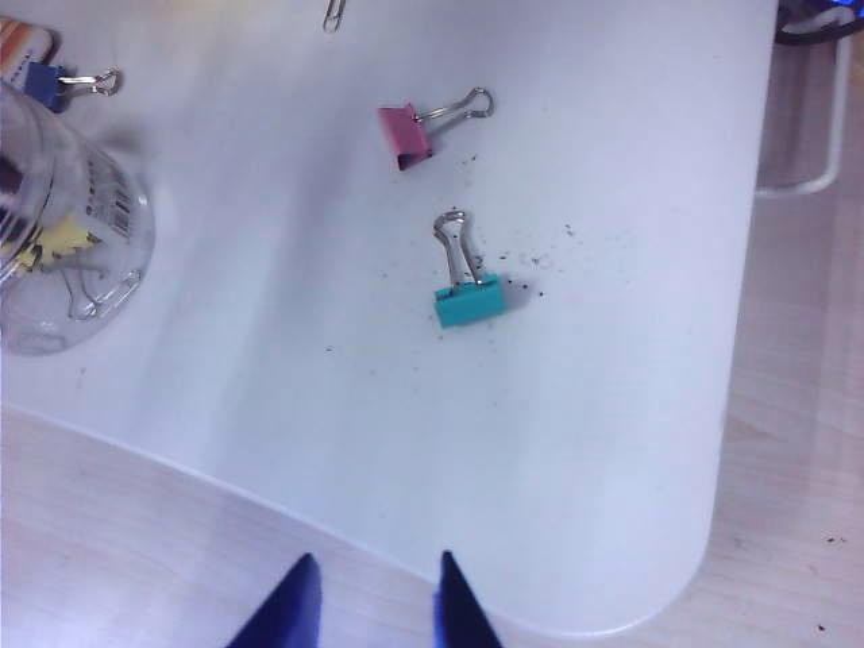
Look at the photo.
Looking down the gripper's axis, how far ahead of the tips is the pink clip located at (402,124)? 20.5 cm
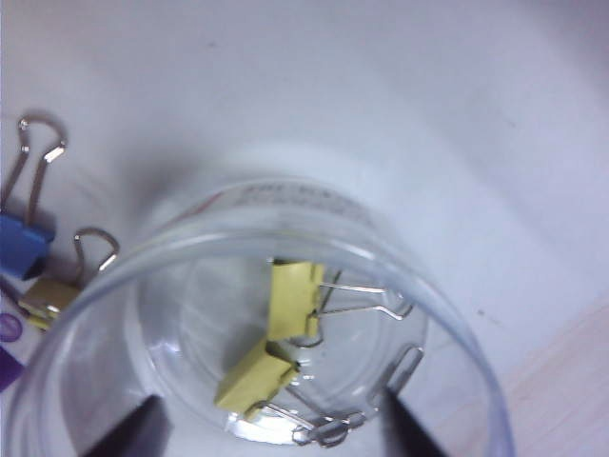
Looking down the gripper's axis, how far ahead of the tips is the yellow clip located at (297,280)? 4.4 cm
